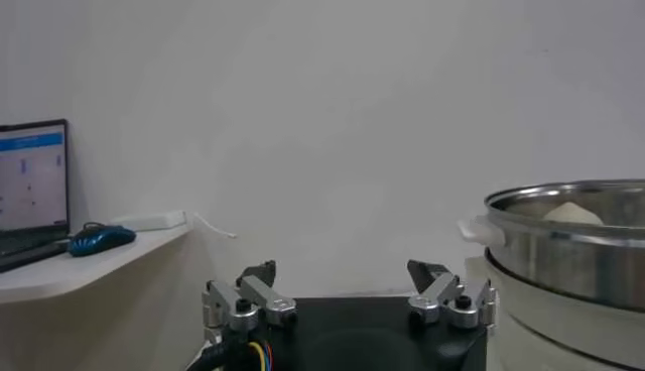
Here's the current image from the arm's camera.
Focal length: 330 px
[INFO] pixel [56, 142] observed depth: 677 mm
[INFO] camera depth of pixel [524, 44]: 646 mm
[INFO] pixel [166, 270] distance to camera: 707 mm
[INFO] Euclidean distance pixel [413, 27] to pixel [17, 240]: 880 mm
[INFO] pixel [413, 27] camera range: 647 mm
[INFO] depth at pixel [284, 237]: 697 mm
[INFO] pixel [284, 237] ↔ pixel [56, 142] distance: 507 mm
